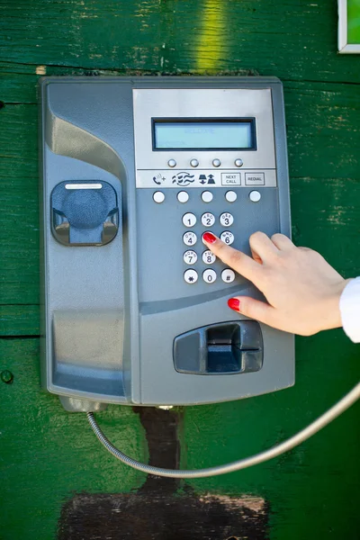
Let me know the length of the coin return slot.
90 mm

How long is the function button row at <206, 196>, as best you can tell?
110 mm

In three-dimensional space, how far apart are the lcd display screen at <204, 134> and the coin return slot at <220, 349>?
222 mm

